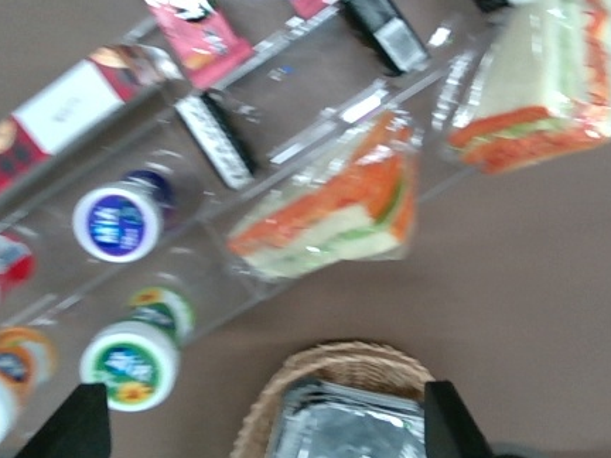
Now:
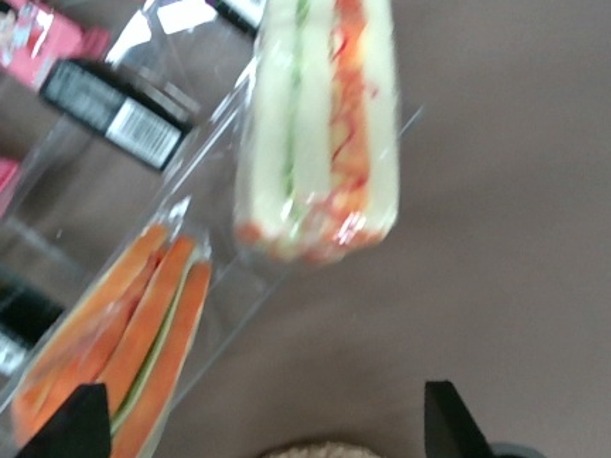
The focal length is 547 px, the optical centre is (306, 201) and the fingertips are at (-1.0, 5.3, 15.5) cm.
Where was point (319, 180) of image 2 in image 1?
[581, 94]
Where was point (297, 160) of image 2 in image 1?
[569, 79]
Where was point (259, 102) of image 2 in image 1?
[545, 39]
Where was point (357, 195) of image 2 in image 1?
[601, 110]
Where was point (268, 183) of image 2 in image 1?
[553, 85]
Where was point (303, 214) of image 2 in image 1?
[571, 109]
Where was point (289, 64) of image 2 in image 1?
[561, 23]
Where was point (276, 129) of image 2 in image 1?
[556, 57]
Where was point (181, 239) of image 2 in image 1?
[406, 126]
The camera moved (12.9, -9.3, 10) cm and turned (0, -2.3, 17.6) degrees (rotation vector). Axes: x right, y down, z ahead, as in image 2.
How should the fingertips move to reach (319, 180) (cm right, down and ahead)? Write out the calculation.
In image 1: (581, 94)
Lens distortion: small
Corrected for the turn = (581, 94) rotated by (0, 2.3, -17.6) degrees = (562, 9)
Parallax in x = 562 - 319 = 243 px
Pixels from centre = 562 - 306 = 256 px
Depth = (focal length · move right - pixels from centre · move ahead) / parallax = (547 · 12.9 - 256 · 10) / 243 = (7056.3 - 2560) / 243 = 4496.3 / 243 = 18.5 cm
Right of the camera = (x - centre x) · depth / focal length = (319 - 306) · 18.5 / 547 = 0.4 cm
Down from the camera = (y - centre y) · depth / focal length = (180 - 201) · 18.5 / 547 = -0.7 cm
From the fingertips = (right, down, depth) - fingertips = (0.4, -0.7, 18.5) - (-1.0, 5.3, 15.5) = (1.4, -6.0, 3.0) cm
Would the fingertips close on that exact spot? no
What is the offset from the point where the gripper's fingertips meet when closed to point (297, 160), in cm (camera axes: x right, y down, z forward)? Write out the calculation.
In image 1: (569, 79)
Lens distortion: small
Corrected for the turn = (569, 79) rotated by (0, 2.3, -17.6) degrees = (546, -2)
Parallax in x = 546 - 297 = 249 px
Pixels from centre = 546 - 306 = 240 px
Depth = (focal length · move right - pixels from centre · move ahead) / parallax = (547 · 12.9 - 240 · 10) / 249 = (7056.3 - 2400) / 249 = 4656.3 / 249 = 18.7 cm
Right of the camera = (x - centre x) · depth / focal length = (297 - 306) · 18.7 / 547 = -0.3 cm
Down from the camera = (y - centre y) · depth / focal length = (160 - 201) · 18.7 / 547 = -1.4 cm
From the fingertips = (right, down, depth) - fingertips = (-0.3, -1.4, 18.7) - (-1.0, 5.3, 15.5) = (0.7, -6.7, 3.2) cm
Would the fingertips close on that exact spot? no
